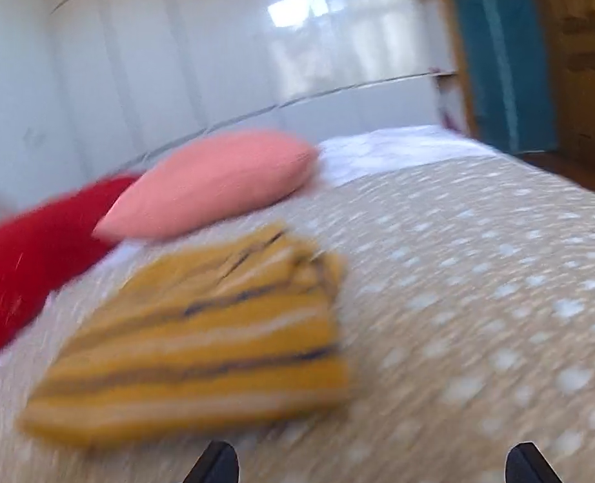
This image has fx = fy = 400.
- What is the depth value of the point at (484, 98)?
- Around 2.601 m
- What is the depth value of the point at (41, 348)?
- Around 0.502 m
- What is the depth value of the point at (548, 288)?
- Around 0.246 m
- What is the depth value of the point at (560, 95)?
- Around 2.384 m
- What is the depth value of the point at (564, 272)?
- Around 0.258 m
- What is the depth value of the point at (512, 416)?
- Around 0.160 m
